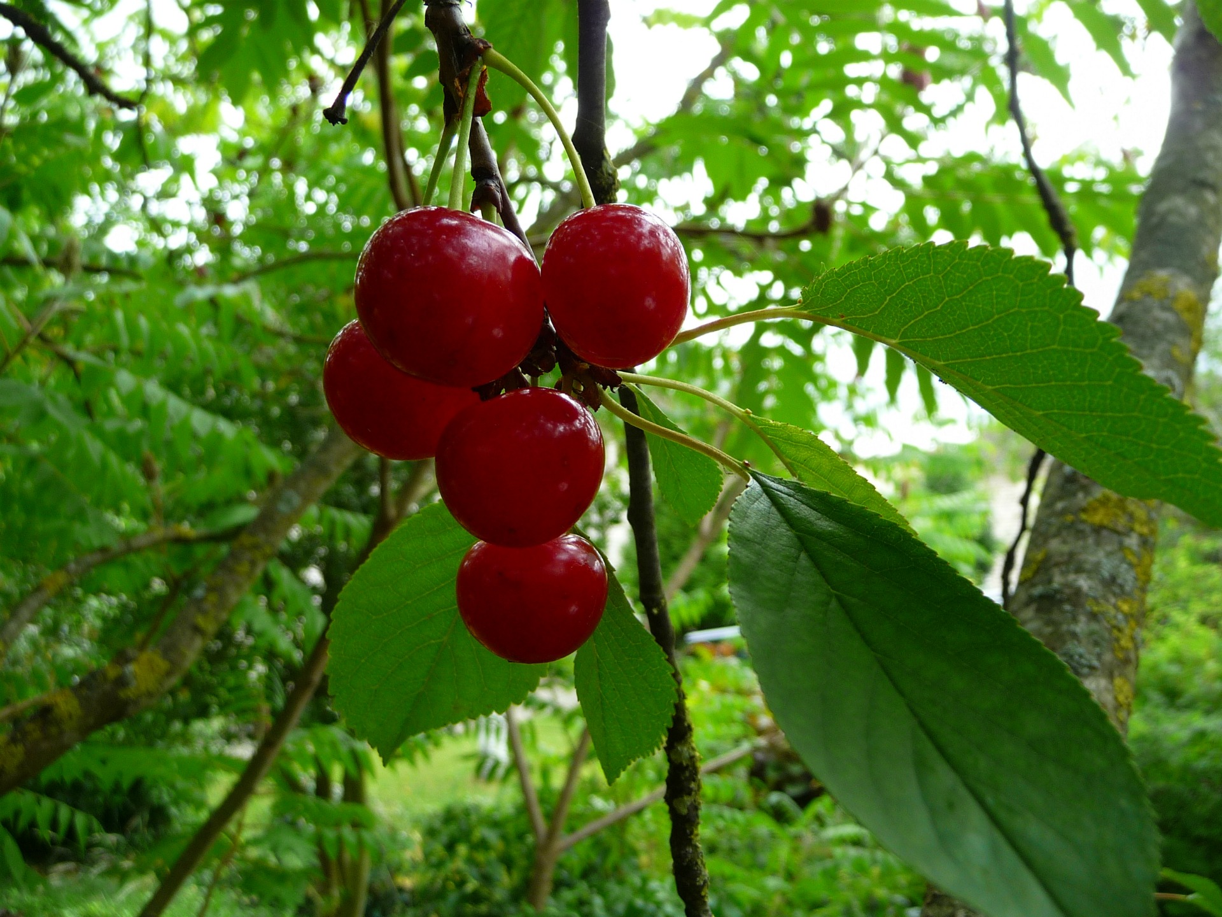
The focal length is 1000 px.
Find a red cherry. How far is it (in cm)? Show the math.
Location: (449, 297)
Edges: (366, 246), (529, 346)
Apparent size = sqrt((529 - 366)^2 + (346 - 246)^2) = 191 px
Actual size: about 2.1 cm
Depth = focal length * actual size / apparent size = 1000 * 2.1 / 191 = 11.0 cm
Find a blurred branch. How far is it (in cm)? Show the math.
Location: (648, 797)
Edges: (560, 849), (754, 742)
Apparent size = sqrt((754 - 560)^2 + (849 - 742)^2) = 222 px
Actual size: about 11.9 cm
Depth = focal length * actual size / apparent size = 1000 * 11.9 / 222 = 53.6 cm
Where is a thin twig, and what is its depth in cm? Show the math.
Location: (1021, 526)
Edges: (1001, 605), (1039, 449)
Apparent size = sqrt((1039 - 1001)^2 + (605 - 449)^2) = 161 px
Actual size: about 3.8 cm
Depth = focal length * actual size / apparent size = 1000 * 3.8 / 161 = 23.6 cm
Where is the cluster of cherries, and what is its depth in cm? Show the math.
Location: (488, 402)
Edges: (499, 227), (513, 659)
Apparent size = sqrt((513 - 499)^2 + (659 - 227)^2) = 432 px
Actual size: about 4.9 cm
Depth = focal length * actual size / apparent size = 1000 * 4.9 / 432 = 11.3 cm
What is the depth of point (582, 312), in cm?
11.0
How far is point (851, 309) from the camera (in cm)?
12.4
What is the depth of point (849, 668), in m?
0.098
